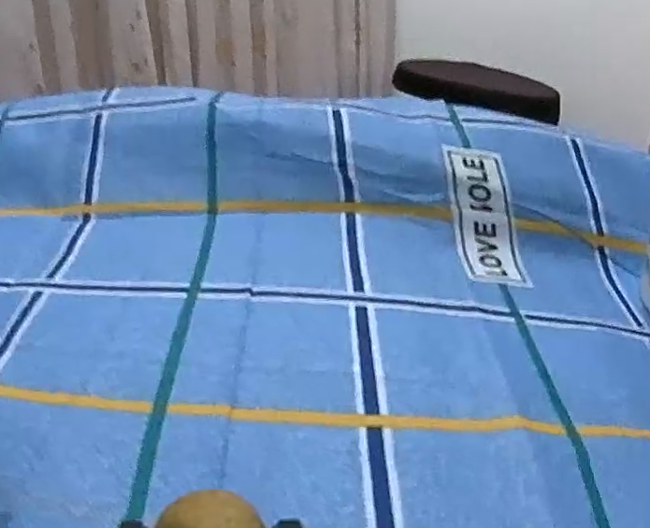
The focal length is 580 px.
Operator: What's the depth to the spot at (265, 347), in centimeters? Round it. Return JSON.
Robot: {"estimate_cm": 23}
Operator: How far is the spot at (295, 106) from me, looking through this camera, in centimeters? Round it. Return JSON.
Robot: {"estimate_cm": 35}
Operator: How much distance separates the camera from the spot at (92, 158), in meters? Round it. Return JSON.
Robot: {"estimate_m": 0.34}
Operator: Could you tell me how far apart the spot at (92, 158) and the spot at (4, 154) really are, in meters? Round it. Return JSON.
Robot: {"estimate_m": 0.07}
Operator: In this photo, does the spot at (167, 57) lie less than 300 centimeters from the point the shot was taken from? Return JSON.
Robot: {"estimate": true}
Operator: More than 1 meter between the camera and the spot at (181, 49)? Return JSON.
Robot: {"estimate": true}
